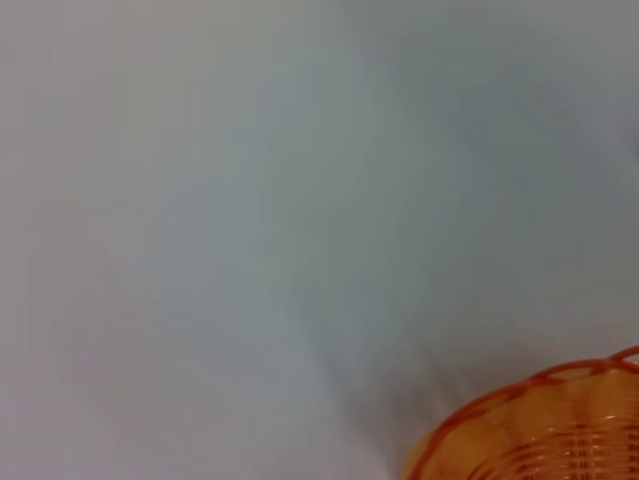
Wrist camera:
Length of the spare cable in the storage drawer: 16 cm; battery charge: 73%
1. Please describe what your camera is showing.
Part of an orange-brown woven basket is in the bottom right corner, against a plain, pale grey surface with soft shadows.
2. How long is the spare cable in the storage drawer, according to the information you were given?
16 cm
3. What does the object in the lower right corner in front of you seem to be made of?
Woven wicker or wicker-like plastic
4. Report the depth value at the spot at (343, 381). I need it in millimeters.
248 mm
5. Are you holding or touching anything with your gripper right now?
Nothing that can be seen
